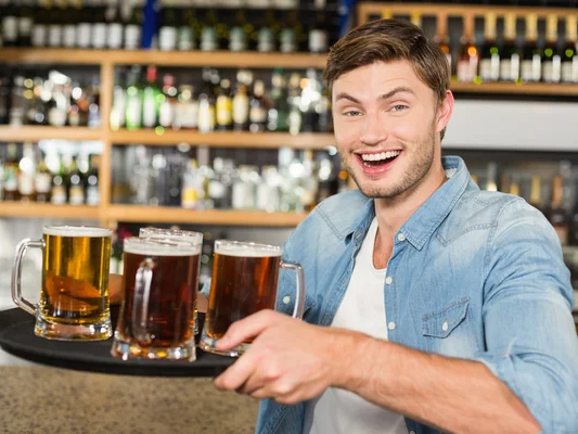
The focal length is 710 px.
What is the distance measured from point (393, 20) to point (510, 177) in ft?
7.71

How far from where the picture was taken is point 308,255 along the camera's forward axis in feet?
4.83

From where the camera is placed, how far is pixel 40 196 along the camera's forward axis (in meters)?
3.46

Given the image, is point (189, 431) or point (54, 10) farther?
point (54, 10)

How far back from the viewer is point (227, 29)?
357cm

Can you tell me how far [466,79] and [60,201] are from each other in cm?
198

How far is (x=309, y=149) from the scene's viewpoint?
3.25 meters

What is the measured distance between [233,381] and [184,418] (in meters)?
0.69

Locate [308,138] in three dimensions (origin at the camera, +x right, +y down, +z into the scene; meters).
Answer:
(0.09, -0.35, 3.19)

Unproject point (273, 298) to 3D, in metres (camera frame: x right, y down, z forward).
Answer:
(-0.02, 0.11, 0.92)

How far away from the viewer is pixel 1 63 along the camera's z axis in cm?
358

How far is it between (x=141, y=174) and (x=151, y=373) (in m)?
2.75

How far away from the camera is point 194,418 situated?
4.44ft

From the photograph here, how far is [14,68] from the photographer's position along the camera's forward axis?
3645mm

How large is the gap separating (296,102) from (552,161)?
4.06 feet

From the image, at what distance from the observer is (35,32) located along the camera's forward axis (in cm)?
335

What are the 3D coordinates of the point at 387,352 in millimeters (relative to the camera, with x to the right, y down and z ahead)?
(113, 154, 807)

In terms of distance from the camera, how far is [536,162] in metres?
3.47

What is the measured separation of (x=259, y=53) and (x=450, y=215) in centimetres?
215

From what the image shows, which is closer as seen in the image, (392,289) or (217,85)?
(392,289)

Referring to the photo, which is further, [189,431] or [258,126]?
[258,126]
